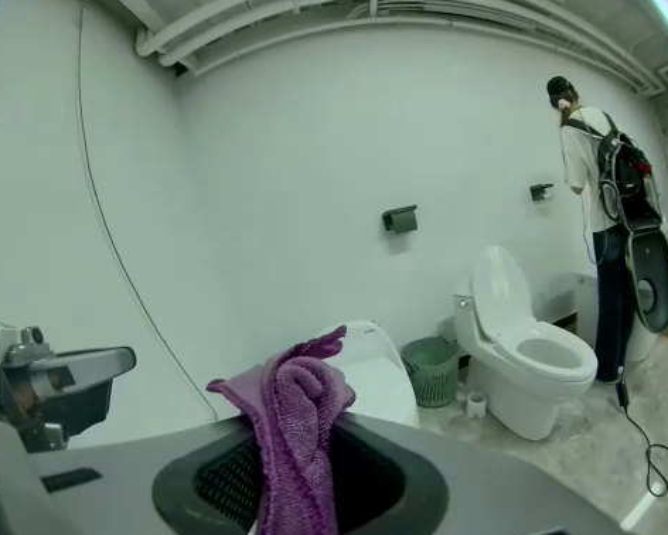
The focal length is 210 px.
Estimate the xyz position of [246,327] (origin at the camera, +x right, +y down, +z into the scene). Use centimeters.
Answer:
(-57.7, 39.3, 130.6)

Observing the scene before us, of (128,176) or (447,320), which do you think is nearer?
(128,176)

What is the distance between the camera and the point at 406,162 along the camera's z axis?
1254 mm

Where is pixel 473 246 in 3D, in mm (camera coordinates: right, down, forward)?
(881, -151, 1284)

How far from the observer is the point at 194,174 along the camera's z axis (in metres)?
1.234

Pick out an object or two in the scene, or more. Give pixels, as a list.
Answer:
- purple cloth (296, 467)

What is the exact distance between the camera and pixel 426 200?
1267 millimetres

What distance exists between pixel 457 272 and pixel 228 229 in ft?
4.804

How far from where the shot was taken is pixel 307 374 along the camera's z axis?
9.1 centimetres

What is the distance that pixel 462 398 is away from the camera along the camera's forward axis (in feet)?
3.417

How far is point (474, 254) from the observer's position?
128.7 cm

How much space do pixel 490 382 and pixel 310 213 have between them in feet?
4.454

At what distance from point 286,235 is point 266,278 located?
11.43 inches

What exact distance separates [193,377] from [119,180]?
0.922 m

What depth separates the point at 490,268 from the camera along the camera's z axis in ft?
3.178

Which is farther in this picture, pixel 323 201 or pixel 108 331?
pixel 323 201

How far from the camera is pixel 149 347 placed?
1.890 feet

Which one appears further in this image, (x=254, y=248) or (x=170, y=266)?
(x=254, y=248)
